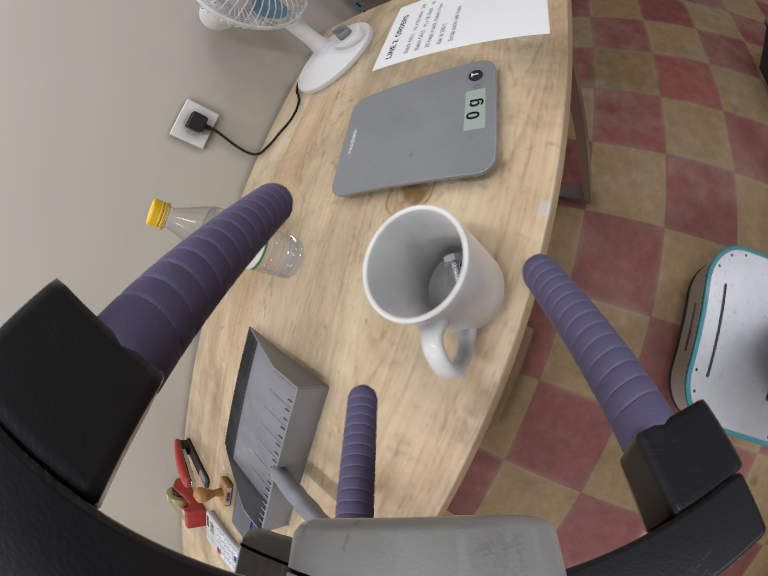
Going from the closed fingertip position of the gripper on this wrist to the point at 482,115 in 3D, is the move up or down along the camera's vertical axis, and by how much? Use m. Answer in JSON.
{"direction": "up", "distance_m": 0.181}

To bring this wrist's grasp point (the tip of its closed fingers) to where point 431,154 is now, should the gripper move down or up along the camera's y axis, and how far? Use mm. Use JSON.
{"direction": "up", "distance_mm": 144}

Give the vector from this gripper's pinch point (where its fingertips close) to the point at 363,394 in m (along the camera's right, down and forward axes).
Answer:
(-0.016, 0.054, 0.019)

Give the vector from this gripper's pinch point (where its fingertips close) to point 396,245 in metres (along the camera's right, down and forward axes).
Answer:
(0.005, -0.036, 0.094)

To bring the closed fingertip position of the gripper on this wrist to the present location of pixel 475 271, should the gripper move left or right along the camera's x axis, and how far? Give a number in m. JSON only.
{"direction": "right", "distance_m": 0.051}

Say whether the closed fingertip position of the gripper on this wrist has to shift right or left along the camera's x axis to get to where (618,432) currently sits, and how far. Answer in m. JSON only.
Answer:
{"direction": "right", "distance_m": 0.055}

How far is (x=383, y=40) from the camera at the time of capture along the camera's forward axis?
17.52 inches

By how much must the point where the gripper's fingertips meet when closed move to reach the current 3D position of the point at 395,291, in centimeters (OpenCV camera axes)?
(0.4, -0.1, 10.0)

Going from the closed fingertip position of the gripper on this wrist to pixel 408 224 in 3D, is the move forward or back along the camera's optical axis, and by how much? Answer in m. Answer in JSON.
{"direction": "forward", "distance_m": 0.080}

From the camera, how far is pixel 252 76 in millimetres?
550

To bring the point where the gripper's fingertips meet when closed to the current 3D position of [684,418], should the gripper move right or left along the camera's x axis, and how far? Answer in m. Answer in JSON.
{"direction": "right", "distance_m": 0.067}

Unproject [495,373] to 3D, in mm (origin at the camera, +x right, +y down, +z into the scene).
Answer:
(92, 71, 238)

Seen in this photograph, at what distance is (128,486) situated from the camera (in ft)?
1.631

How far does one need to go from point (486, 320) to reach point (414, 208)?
10.8cm

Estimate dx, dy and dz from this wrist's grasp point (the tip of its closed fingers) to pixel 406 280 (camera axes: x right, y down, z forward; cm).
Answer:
(1.4, -1.0, 11.6)

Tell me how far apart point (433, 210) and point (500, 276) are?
0.085 metres

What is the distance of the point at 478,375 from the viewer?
247 mm

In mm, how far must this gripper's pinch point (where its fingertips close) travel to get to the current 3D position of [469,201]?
186

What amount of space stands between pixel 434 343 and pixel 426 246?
0.098 metres

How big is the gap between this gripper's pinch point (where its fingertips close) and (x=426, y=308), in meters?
0.134
